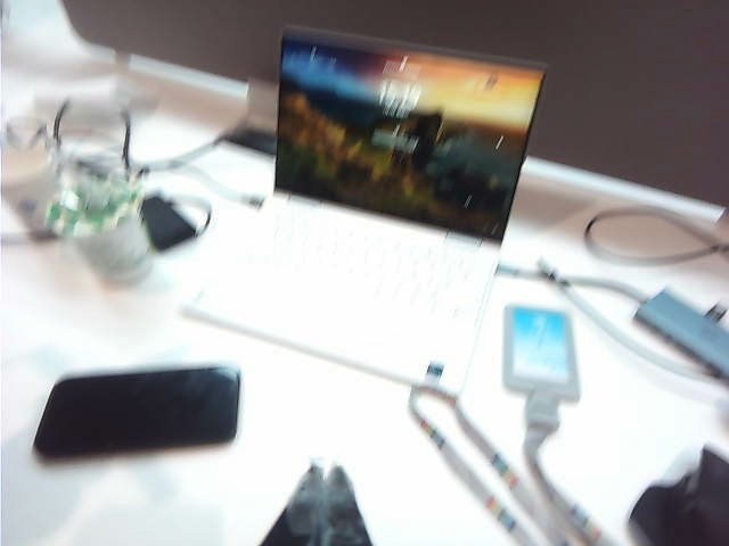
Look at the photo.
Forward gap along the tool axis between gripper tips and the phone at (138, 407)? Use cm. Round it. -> 26 centimeters
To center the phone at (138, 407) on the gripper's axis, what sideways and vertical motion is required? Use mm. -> Left 198 millimeters and down 255 millimeters
